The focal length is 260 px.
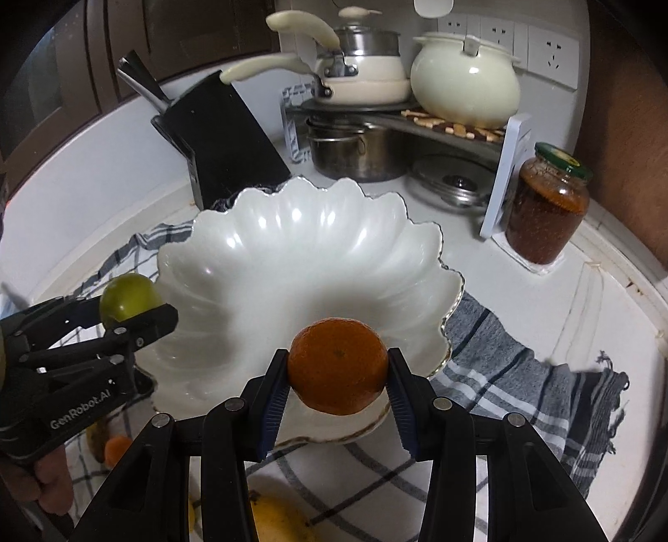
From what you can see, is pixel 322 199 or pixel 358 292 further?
pixel 322 199

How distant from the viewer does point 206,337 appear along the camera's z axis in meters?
0.227

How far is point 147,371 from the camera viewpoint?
0.483 feet

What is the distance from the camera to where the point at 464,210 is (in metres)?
0.360

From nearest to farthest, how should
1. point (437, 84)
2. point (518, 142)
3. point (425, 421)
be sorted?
point (425, 421) → point (518, 142) → point (437, 84)

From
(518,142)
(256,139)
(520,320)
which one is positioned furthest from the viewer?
(256,139)

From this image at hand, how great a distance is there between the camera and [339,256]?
0.955 ft

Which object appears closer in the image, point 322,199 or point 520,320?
point 520,320

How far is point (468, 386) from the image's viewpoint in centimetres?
17.2

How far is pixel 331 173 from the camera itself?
440 mm

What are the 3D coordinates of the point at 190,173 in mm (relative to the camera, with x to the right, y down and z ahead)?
(-244, -171, 373)

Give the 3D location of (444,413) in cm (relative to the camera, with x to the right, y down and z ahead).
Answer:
(3.3, 4.2, 6.3)

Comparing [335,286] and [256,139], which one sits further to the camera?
[256,139]

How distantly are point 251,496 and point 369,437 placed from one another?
3.89 inches

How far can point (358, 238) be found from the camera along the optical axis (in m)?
0.287

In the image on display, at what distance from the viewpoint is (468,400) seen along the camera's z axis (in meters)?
0.170

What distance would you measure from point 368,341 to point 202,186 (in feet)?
1.227

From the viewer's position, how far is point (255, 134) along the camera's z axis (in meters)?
0.364

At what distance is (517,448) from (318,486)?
15.9 centimetres

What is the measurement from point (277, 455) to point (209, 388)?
80mm

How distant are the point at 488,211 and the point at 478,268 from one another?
0.232 ft

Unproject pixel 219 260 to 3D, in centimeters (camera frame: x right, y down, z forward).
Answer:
(-13.4, -1.4, 28.3)

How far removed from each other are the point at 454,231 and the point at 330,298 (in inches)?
7.91
